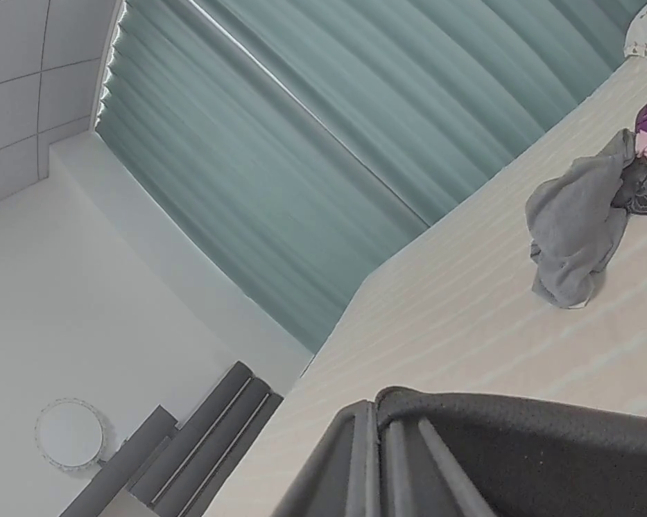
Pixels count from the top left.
How much is the distance from the spot at pixel (268, 267) to the spot at pixel (471, 179) (meters)? Just the number.
1.63
What's the z-distance of the spot at pixel (87, 120) from the camera (meters)? Just the number.
2.76
How far off is the spot at pixel (87, 120) from the spot at pixel (127, 389) (meters)? Just the number.
2.24
